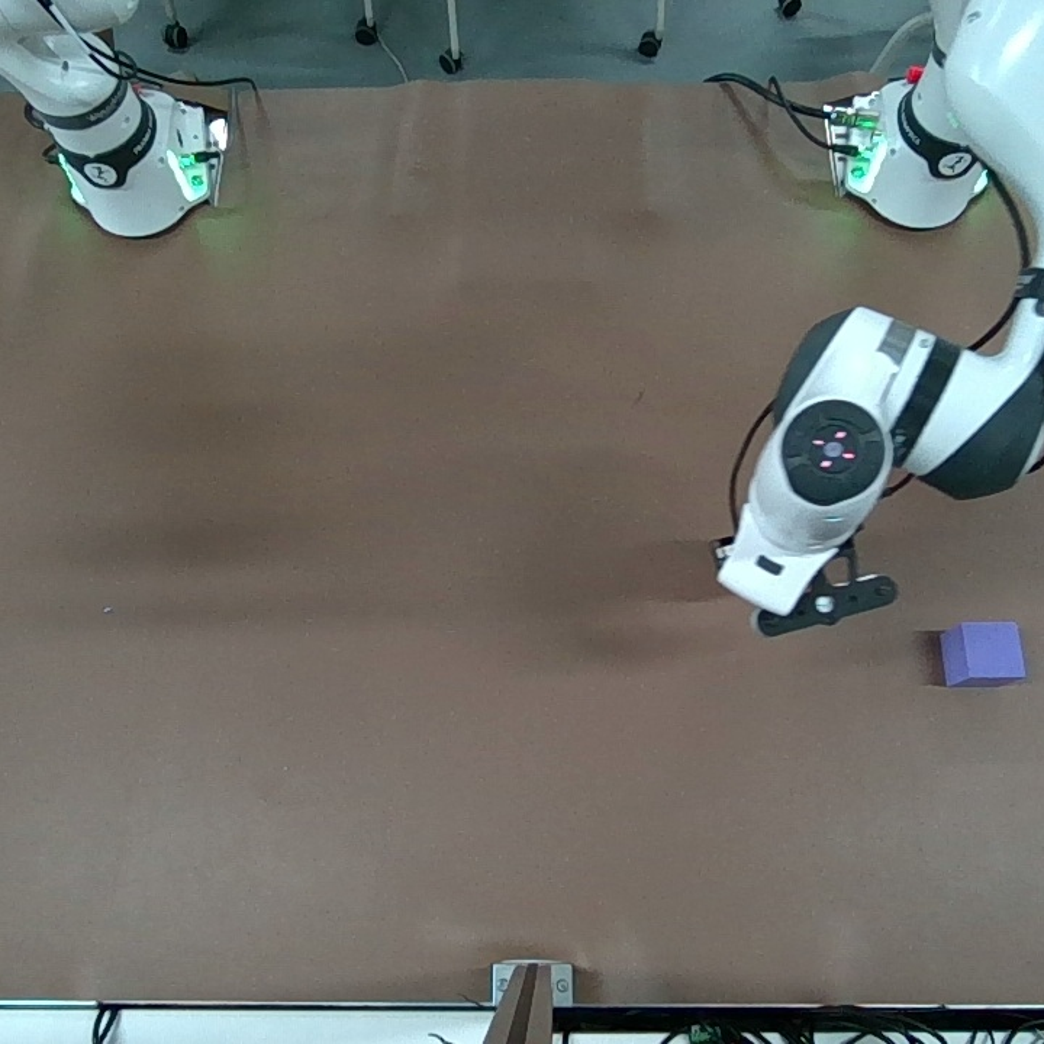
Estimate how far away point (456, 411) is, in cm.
119.2
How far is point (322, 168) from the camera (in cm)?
133.0
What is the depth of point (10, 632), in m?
1.10
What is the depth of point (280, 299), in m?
1.26
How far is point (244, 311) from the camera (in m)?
1.25
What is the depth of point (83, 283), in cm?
127.7
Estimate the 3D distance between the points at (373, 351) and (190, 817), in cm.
59.4
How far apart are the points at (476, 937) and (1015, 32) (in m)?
0.89
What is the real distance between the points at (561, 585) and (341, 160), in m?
0.69
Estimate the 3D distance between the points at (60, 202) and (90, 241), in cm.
7.5
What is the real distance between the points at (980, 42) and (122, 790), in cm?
103.4
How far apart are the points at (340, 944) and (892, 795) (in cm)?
60.0
